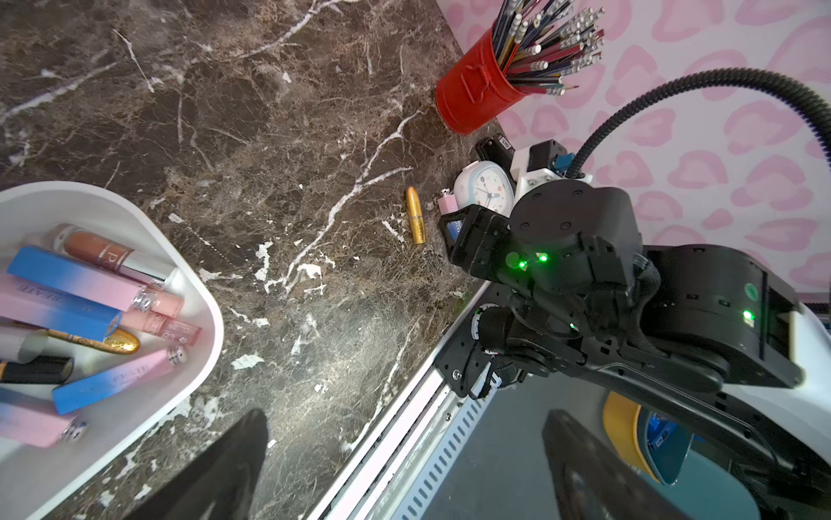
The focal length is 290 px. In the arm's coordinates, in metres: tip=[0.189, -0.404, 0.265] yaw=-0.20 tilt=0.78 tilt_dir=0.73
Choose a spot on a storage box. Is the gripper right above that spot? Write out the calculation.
Storage box: pixel (70, 197)
Going straight down, the gripper lands at: (284, 338)
Error right in the picture ≈ -0.152 m
Error up in the picture ≈ 0.104 m
Picture right, in the arm's axes = (cos(yaw), sin(yaw)) = (cos(-0.20), sin(-0.20)) = (0.980, -0.199)
Picture up, in the arm's axes = (-sin(yaw), cos(yaw)) = (0.199, 0.980)
Move = error right × picture right + error up × picture up = -0.152 × (0.980, -0.199) + 0.104 × (0.199, 0.980) = (-0.128, 0.132) m
Target = tip + move = (0.189, -0.404) + (-0.128, 0.132) = (0.061, -0.272) m
Distance to move = √((-0.128)² + 0.132²) = 0.184 m
Lined up (within 0.02 m)? 0.184 ≥ 0.02, so no
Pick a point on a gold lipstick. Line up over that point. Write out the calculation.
Gold lipstick: pixel (413, 204)
Going straight down, the gripper lands at: (284, 338)
Error right in the picture ≈ 0.154 m
Error up in the picture ≈ 0.157 m
Picture right, in the arm's axes = (cos(yaw), sin(yaw)) = (cos(-0.20), sin(-0.20)) = (0.980, -0.199)
Picture up, in the arm's axes = (-sin(yaw), cos(yaw)) = (0.199, 0.980)
Move = error right × picture right + error up × picture up = 0.154 × (0.980, -0.199) + 0.157 × (0.199, 0.980) = (0.182, 0.123) m
Target = tip + move = (0.189, -0.404) + (0.182, 0.123) = (0.371, -0.281) m
Distance to move = √(0.182² + 0.123²) = 0.220 m
Already lined up (within 0.02 m)? 0.220 ≥ 0.02, so no
